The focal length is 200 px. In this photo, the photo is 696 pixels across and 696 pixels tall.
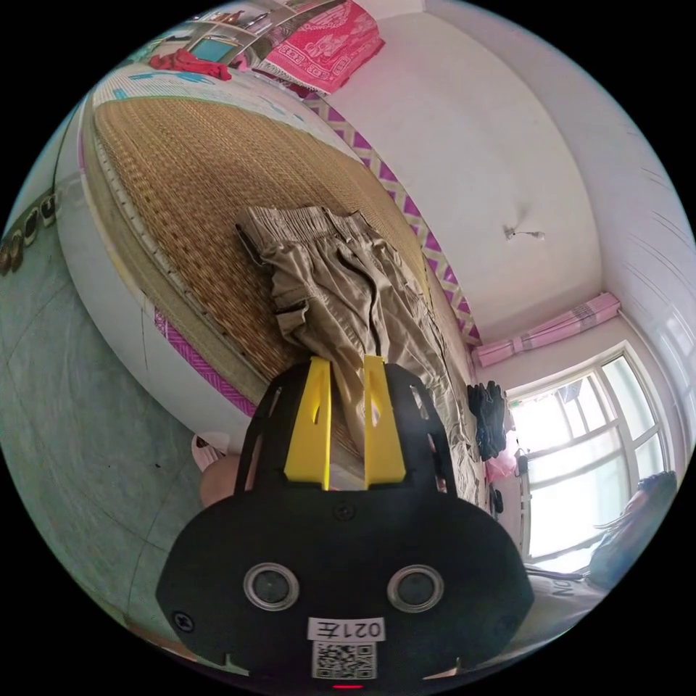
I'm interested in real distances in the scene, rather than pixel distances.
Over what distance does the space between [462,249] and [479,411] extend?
2124mm

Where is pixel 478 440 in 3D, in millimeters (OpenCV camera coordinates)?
(956, 630, 1269)

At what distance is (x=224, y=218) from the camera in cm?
18.9

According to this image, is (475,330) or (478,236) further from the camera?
(475,330)

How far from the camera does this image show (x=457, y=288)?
2.655m

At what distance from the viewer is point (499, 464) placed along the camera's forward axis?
1.534 metres

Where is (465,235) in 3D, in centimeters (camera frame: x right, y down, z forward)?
(147.7, -152.6, 212.7)

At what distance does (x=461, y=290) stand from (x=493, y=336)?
42.07 inches

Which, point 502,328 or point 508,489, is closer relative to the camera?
point 508,489

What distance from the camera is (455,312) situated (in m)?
2.908

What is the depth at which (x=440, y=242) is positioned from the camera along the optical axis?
2292 millimetres

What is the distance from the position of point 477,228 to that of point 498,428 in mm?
2332

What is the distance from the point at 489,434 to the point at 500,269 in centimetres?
229.0

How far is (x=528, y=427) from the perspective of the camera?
2040mm

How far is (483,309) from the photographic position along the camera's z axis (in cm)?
272.5

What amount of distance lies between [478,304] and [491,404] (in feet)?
6.727

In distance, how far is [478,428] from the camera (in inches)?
49.95

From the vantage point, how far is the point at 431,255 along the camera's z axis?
96.08 inches

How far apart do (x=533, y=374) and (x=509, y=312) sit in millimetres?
1015

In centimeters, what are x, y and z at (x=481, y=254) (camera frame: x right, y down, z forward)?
(174.9, -133.7, 221.7)
